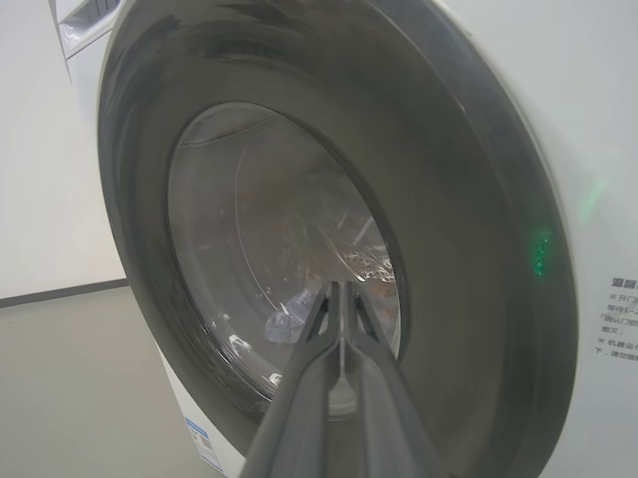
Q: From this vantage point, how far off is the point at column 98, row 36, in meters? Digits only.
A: 0.380
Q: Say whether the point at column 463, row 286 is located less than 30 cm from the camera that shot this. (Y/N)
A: Y
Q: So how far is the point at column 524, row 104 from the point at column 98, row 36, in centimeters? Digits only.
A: 43.8
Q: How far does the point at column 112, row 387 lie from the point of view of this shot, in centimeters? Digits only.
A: 90.3
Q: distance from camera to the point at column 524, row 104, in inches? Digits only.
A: 6.5
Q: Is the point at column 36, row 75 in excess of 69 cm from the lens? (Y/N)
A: Y
